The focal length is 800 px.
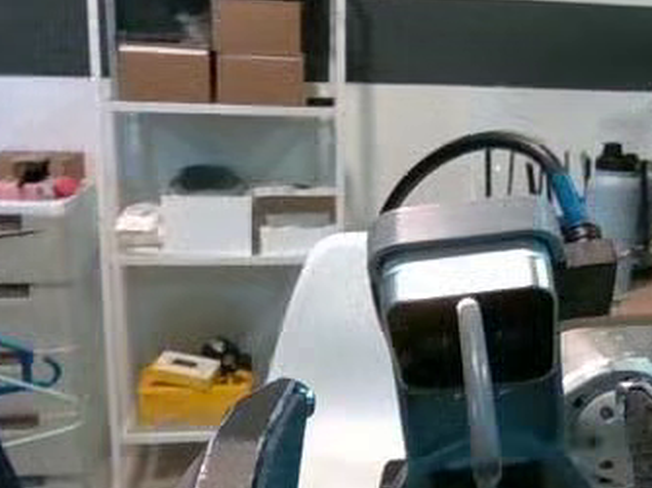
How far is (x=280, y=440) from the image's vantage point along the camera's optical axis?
0.091 m

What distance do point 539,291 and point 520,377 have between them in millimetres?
24

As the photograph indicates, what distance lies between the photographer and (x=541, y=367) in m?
0.175

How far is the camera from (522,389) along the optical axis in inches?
7.17

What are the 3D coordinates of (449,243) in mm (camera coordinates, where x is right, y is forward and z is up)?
(28, 177, 0)

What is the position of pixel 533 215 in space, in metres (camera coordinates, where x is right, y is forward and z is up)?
(0.048, 0.179, 0.007)

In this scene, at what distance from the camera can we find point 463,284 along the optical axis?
0.168 m

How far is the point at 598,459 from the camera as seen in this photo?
0.276m

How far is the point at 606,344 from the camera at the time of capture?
299mm

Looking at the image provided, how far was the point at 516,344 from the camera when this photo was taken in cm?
17.2

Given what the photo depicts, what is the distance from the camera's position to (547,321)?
16.9 centimetres

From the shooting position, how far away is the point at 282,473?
0.287 ft

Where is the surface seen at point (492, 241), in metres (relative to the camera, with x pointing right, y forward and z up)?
(0.038, 0.176, 0.001)
